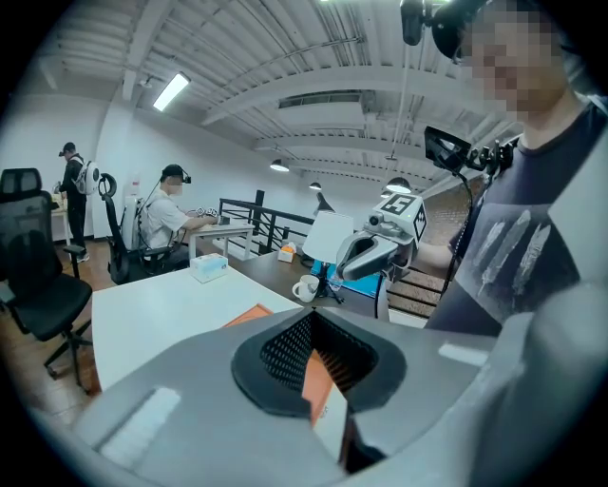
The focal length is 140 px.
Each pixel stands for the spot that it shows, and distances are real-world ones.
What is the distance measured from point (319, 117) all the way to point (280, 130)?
1.215 meters

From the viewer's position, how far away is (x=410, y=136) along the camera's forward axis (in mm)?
1922

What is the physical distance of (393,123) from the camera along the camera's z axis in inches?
69.45

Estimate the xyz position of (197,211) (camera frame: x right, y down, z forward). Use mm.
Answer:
(-1059, -298, 1182)

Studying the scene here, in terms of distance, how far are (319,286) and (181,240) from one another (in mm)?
1388

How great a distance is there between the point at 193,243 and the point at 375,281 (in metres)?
1.473

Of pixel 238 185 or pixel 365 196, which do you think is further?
pixel 365 196

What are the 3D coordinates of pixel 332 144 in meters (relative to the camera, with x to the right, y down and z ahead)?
(0.562, -2.147, 2.753)

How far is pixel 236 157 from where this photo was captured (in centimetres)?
318.3

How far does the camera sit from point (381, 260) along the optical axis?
0.200m

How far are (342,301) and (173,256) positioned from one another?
142.5 centimetres

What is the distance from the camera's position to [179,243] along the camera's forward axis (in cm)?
109.8

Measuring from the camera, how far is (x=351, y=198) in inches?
171.75

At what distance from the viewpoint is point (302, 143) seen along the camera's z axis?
9.826 feet

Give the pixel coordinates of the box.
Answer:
(248,316)

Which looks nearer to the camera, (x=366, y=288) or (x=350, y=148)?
(x=366, y=288)

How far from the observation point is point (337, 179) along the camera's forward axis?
4.463m

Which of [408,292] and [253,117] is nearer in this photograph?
[408,292]
